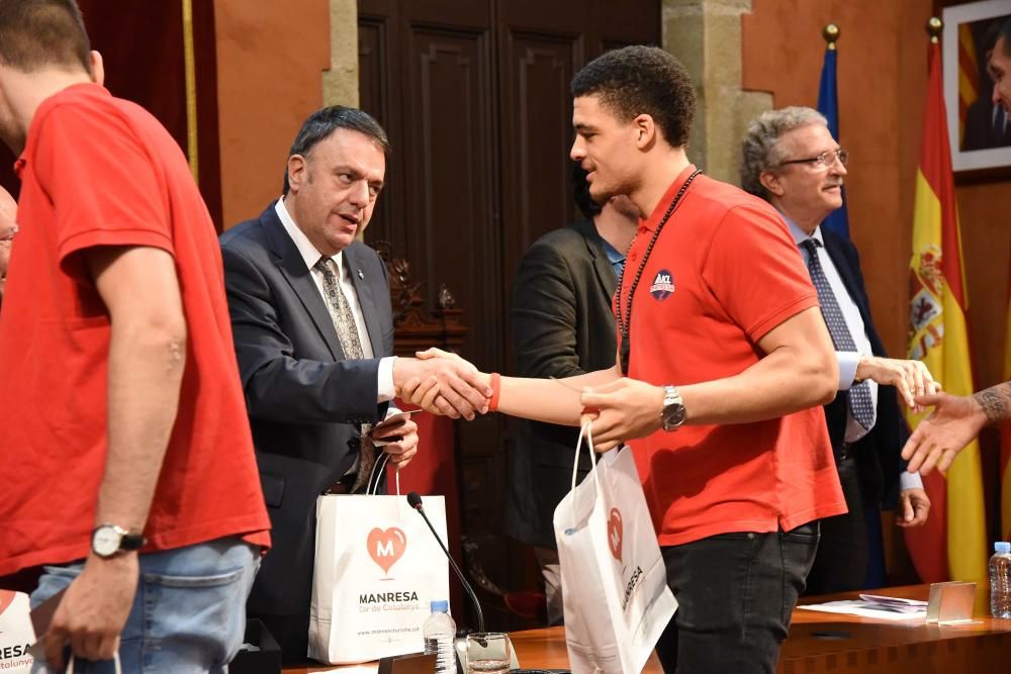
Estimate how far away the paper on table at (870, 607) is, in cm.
326.4
